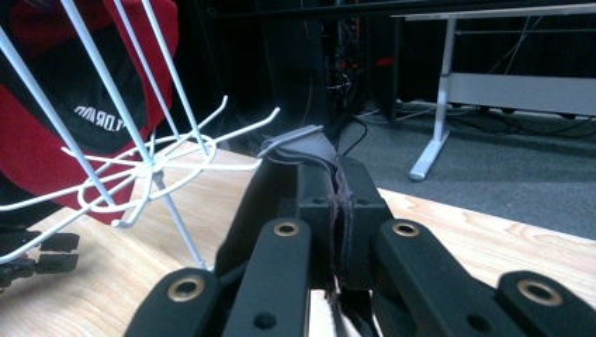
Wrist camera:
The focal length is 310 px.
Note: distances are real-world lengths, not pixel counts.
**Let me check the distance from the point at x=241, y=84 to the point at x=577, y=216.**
1.54 metres.

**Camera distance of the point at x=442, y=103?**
1.50 metres.

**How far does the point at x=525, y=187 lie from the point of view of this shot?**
1.28 metres.

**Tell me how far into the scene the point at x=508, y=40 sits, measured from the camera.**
1.43 metres.

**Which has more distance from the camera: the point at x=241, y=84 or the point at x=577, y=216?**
The point at x=241, y=84.

